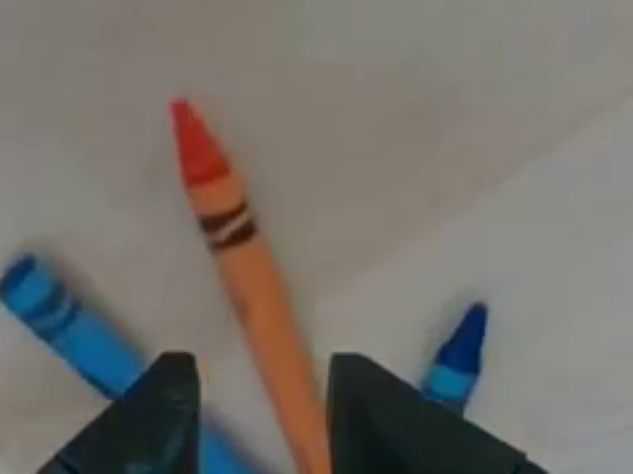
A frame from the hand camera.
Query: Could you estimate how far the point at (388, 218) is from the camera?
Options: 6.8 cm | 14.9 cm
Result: 14.9 cm
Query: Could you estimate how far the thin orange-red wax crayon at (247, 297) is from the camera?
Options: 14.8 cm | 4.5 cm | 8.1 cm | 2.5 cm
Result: 14.8 cm
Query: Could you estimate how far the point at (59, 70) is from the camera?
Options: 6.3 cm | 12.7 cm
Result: 12.7 cm
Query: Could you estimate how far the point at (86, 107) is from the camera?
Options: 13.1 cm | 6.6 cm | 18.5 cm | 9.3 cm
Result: 13.1 cm
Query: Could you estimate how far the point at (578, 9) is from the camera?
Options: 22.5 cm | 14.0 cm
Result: 14.0 cm
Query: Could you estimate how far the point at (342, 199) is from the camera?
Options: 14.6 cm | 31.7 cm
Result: 14.6 cm
